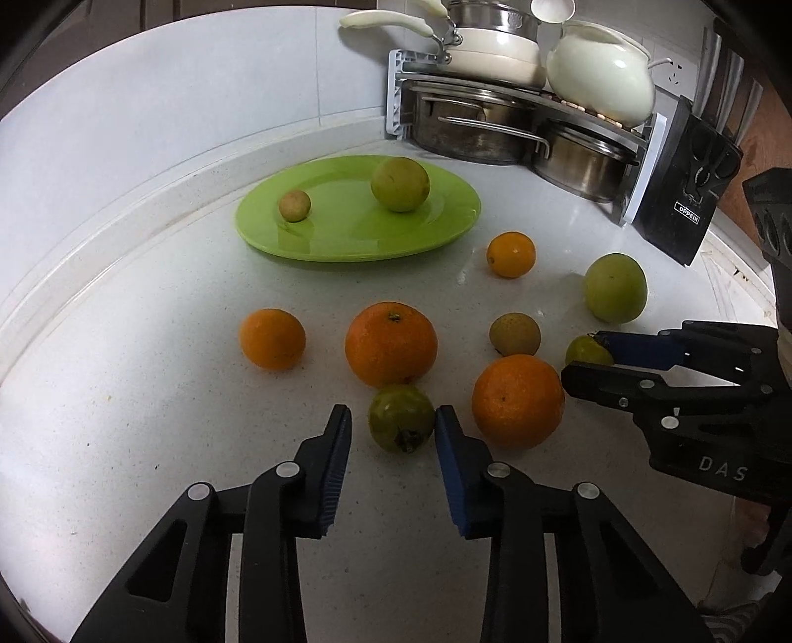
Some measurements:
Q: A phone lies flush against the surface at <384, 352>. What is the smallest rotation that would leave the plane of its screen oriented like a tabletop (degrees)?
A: approximately 41 deg
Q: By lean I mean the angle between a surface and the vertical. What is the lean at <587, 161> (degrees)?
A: approximately 7 deg
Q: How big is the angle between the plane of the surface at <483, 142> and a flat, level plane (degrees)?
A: approximately 79 deg
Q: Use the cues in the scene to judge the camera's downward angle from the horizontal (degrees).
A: approximately 48 deg
